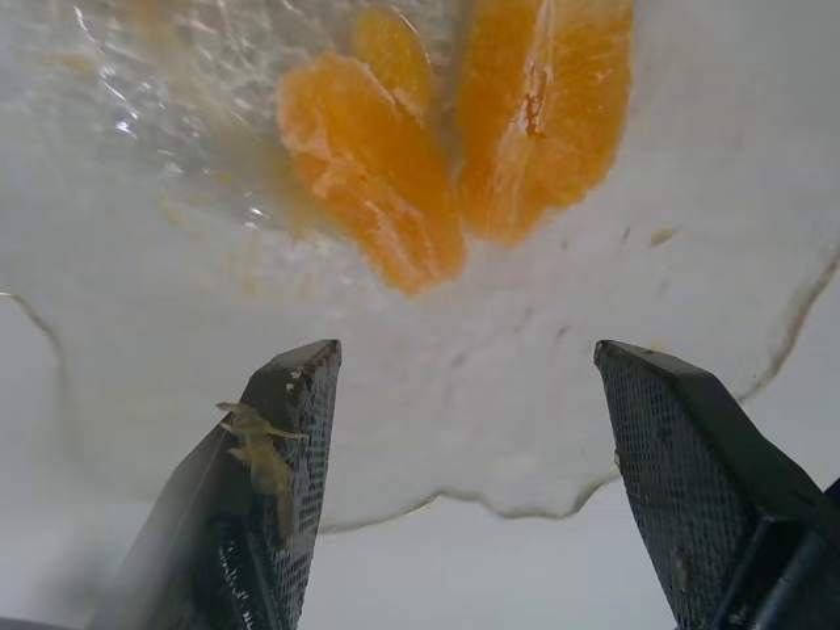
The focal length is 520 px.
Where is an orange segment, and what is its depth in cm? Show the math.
Pixel: (544, 95)
Endpoints: (458, 122), (624, 122)
Span in the image = 624 - 458 = 166 px
Physical span ≈ 3.7 cm
Depth = focal length * physical span / span in the image = 520 * 3.7 / 166 = 11.6 cm
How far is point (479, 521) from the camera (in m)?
0.220
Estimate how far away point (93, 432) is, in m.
0.190
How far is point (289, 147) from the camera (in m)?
0.121
